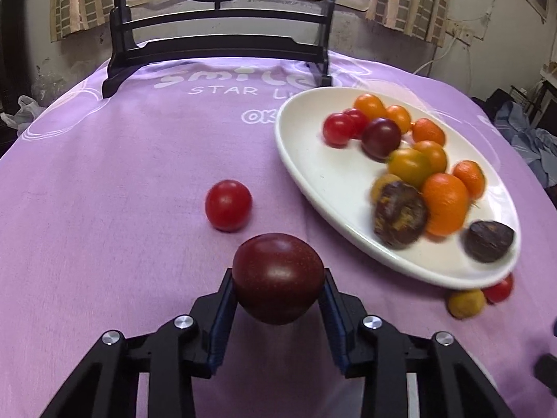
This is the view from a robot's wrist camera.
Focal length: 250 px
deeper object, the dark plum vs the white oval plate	white oval plate
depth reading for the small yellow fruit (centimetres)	12.0
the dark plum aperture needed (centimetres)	4.0
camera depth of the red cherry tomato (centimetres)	14.6
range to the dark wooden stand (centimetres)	32.6
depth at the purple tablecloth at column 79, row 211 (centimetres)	15.0
